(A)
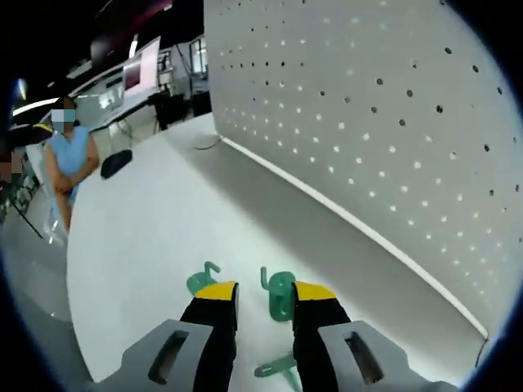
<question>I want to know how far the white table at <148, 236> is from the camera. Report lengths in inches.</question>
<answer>around 7.0 in</answer>
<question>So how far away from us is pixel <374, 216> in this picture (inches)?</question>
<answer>around 6.2 in</answer>
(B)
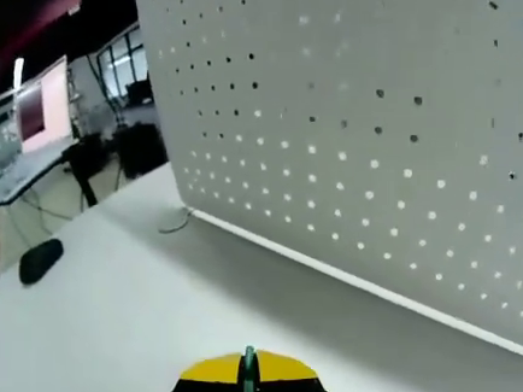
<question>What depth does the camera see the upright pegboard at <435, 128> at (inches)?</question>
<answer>around 5.2 in</answer>
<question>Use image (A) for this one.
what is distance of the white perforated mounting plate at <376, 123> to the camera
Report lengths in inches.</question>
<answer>around 4.4 in</answer>
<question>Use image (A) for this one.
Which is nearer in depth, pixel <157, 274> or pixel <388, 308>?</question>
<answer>pixel <388, 308></answer>
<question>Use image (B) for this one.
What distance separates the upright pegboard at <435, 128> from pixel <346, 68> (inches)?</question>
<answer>around 2.7 in</answer>
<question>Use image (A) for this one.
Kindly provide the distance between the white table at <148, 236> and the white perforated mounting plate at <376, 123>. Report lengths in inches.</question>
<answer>around 10.6 in</answer>
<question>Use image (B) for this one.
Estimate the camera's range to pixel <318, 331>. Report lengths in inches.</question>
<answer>around 7.5 in</answer>
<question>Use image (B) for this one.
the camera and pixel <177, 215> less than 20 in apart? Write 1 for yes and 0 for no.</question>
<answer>1</answer>
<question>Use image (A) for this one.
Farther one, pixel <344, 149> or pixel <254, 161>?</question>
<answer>pixel <254, 161></answer>
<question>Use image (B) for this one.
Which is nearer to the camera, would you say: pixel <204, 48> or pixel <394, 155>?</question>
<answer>pixel <394, 155></answer>
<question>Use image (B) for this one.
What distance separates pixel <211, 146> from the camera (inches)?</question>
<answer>around 10.8 in</answer>
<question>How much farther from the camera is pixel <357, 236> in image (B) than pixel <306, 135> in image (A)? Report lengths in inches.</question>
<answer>1.2 in</answer>
